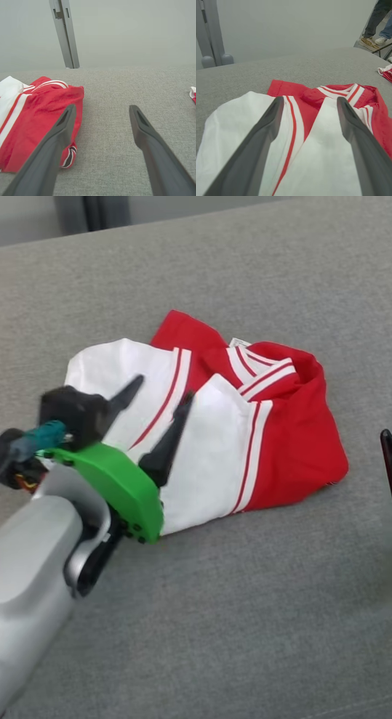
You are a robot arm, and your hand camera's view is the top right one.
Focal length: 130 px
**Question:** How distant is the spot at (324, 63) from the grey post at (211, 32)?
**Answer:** 39.9 cm

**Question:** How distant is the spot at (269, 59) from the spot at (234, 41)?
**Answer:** 28.2 cm

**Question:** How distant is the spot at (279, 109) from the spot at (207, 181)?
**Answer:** 8.9 cm

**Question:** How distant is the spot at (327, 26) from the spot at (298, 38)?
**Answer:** 20.3 cm

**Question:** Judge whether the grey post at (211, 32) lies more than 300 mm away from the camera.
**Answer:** yes

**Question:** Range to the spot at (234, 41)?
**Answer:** 51.5 cm

